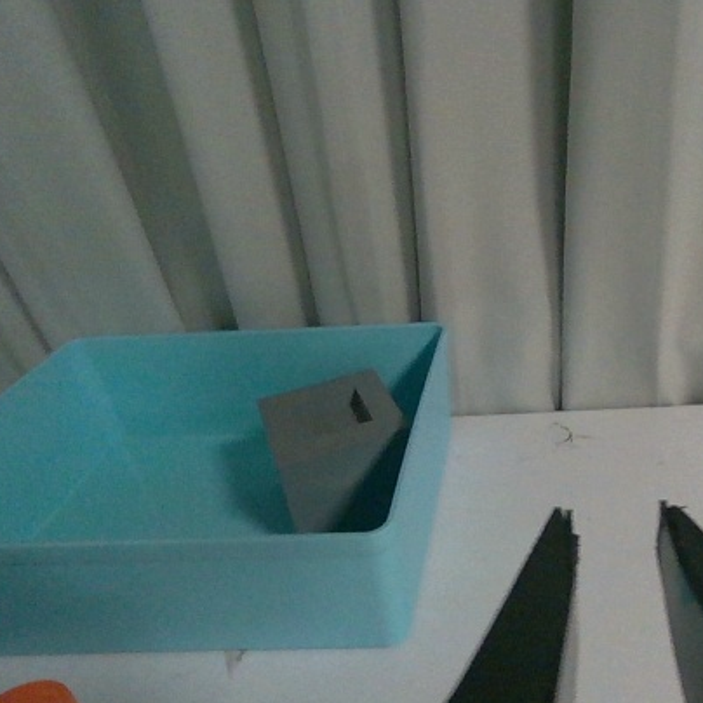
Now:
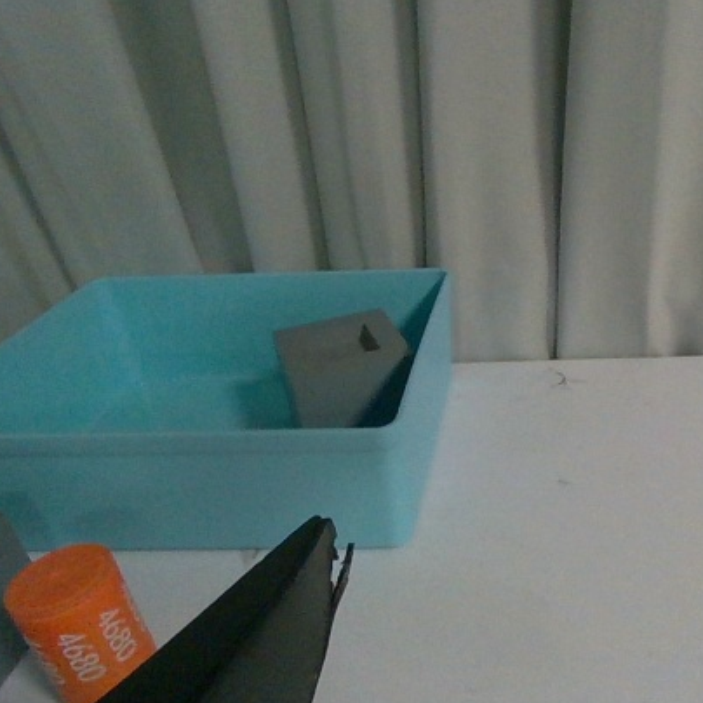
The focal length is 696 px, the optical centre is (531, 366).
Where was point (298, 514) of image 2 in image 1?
[286, 617]
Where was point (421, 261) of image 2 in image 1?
[415, 307]
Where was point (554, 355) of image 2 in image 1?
[559, 406]
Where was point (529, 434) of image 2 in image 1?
[535, 501]
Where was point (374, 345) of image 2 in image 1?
[367, 415]
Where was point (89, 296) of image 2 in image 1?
[62, 361]
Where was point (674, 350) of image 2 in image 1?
[686, 399]
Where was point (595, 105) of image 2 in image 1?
[600, 150]
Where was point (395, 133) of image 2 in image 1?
[384, 182]
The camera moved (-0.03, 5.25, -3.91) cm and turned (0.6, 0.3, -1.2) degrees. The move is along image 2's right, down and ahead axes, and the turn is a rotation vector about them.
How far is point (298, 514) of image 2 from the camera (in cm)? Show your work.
Match in image 1: (286, 617)
Lens distortion: small
Without the rotation = (286, 617) rotated by (-0.6, -0.3, 1.2) degrees = (276, 620)
Disparity in y = 620 - 514 = 106 px
Pixels from centre = 620 - 366 = 254 px
Depth = (focal length * move down - pixels from centre * move ahead) / disparity = (696 * 5.25 - 254 * (-3.91)) / 106 = (3654 - (-993.14)) / 106 = 4647.14 / 106 = 43.8 cm
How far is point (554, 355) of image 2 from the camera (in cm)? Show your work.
Match in image 1: (559, 406)
Lens distortion: small
Without the rotation = (559, 406) rotated by (-0.6, -0.3, 1.2) degrees = (554, 414)
Disparity in y = 414 - 355 = 59 px
Pixels from centre = 414 - 366 = 48 px
Depth = (focal length * move down - pixels from centre * move ahead) / disparity = (696 * 5.25 - 48 * (-3.91)) / 59 = (3654 - (-187.68)) / 59 = 3841.68 / 59 = 65.1 cm
